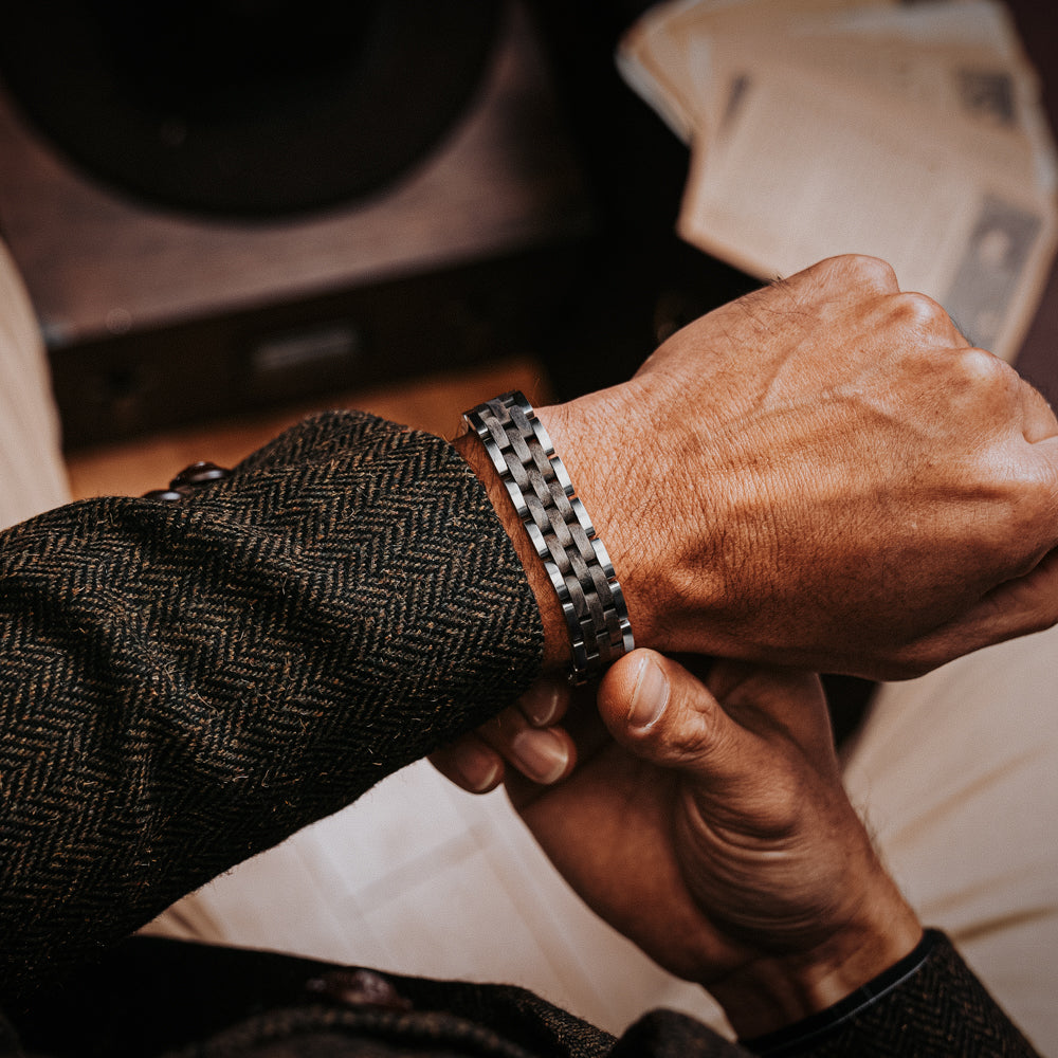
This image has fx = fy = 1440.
The depth at the metal link bracelet at (557, 531) is 12 inches.
Weighing the surface at (1045, 658) against the surface at (281, 480) for camera distance, the nearer is the surface at (281, 480).
By my estimate, the surface at (177, 868) is 12 inches from the camera.
A straight line from the metal link bracelet at (557, 531) to the surface at (177, 868) would be 4 inches long.
In camera coordinates, the surface at (711, 419) has a depth of 13 inches.
